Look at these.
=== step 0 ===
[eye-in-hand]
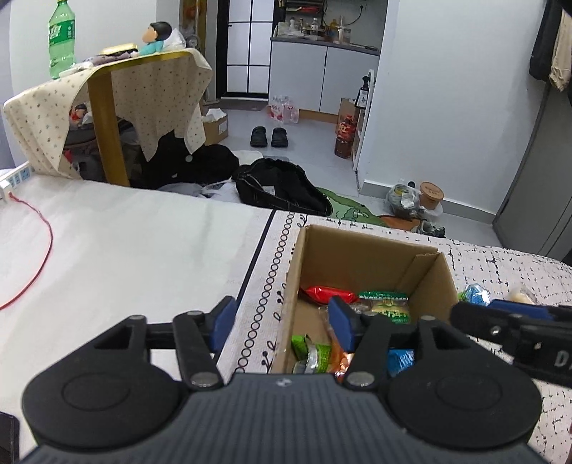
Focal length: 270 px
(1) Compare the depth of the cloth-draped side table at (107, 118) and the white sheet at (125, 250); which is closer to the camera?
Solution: The white sheet is the nearer one.
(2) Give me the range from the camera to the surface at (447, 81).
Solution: It's 92.2 cm away.
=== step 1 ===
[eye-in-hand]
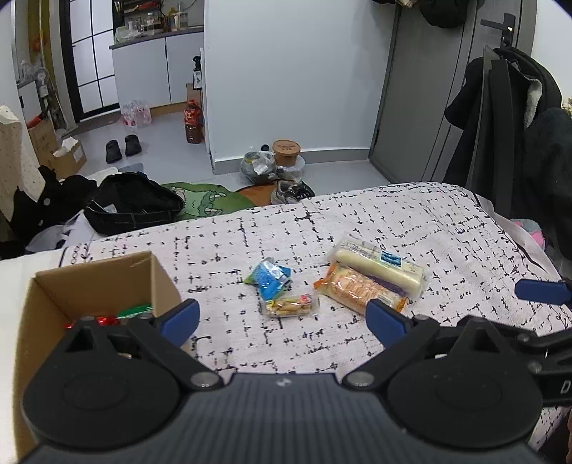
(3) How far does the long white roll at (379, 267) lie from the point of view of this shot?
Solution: I'd say 30.7 cm.
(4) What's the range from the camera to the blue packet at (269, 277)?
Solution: It's roughly 30.1 cm from the lens.
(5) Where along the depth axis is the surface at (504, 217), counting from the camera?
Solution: The depth is 38.0 cm.
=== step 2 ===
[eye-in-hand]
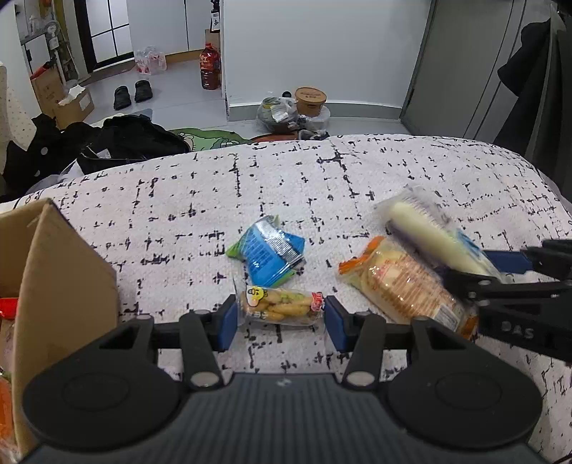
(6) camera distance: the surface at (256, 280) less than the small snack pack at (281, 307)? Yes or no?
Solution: No.
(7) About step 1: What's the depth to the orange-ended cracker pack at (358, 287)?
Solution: Roughly 29.2 cm.
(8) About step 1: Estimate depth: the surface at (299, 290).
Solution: Roughly 31.8 cm.
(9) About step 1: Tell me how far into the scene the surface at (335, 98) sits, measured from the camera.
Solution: 124.3 cm from the camera.
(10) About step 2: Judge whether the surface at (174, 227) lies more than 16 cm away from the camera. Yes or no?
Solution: Yes.
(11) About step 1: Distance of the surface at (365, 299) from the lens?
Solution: I'd say 28.1 cm.
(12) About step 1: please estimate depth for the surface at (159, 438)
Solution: Close to 3.7 cm.
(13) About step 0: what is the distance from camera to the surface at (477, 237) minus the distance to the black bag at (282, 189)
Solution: Estimated 21.0 cm.
